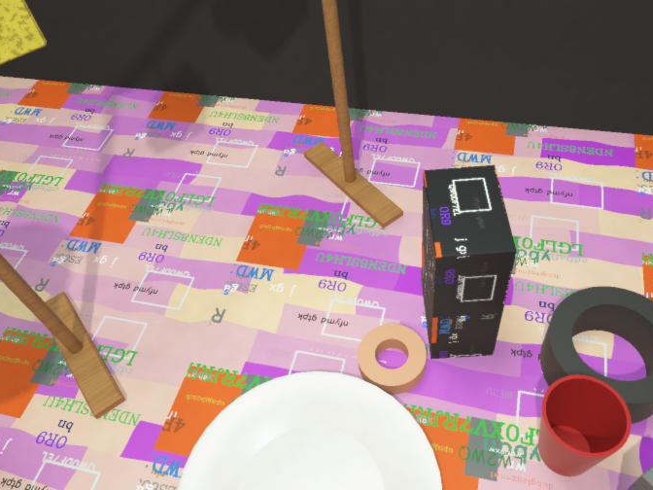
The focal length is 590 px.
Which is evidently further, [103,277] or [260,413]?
[103,277]

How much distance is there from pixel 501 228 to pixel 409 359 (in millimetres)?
169

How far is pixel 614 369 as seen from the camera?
1.781 feet

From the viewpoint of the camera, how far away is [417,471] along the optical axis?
1.629ft

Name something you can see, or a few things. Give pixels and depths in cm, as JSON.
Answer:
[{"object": "box", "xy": [464, 260], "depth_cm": 44.5}]

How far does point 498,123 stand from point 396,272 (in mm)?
272

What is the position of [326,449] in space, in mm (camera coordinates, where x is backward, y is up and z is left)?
(-527, -182, 0)

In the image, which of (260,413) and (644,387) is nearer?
(644,387)

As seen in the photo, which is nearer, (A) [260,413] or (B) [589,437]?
(B) [589,437]

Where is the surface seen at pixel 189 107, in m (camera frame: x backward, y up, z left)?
(-0.859, 0.197, 0.197)

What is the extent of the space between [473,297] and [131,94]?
0.637 m

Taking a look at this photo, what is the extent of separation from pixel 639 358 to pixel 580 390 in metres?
0.118

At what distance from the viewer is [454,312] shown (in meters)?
0.504

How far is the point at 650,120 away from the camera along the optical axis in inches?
27.76

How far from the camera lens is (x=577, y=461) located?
0.442 metres

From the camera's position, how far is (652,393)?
0.477m

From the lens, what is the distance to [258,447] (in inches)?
21.06

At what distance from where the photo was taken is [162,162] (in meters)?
0.792
